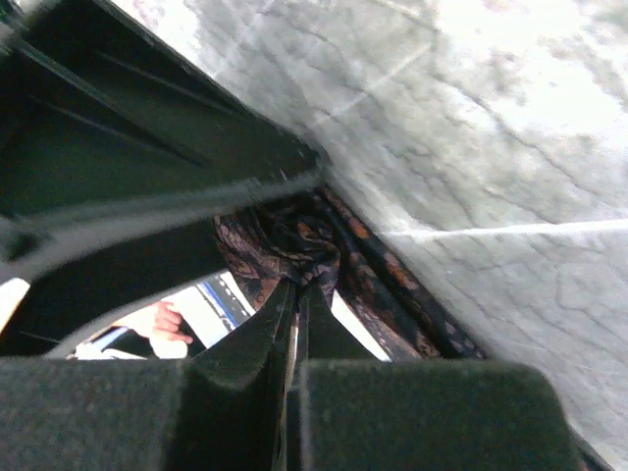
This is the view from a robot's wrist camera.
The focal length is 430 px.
What's the front-to-back distance from pixel (142,210) to pixel (338,152), relative to the camera in mm? Digits only. 28
How much distance separates the camera from pixel (38,161) in mm? Digits only. 98
what is distance of pixel (436,135) to the camera
(Unit: mm) Digits only. 95
What's the length of the vector from pixel (142,210) to pixel (259,340) in mm? Digits only. 42
I need the actual distance from pixel (38,161) to pixel (338,152), not the on-screen one. (Unit: mm) Digits only. 77
How long would a straight line from pixel (436,135) to pixel (623,285) be in mm? Digits only. 47
How far off is pixel (259,340) from whoever took this picture in mm? Digits only. 88
what depth is pixel (623,285) at
(Unit: mm) Digits only. 79
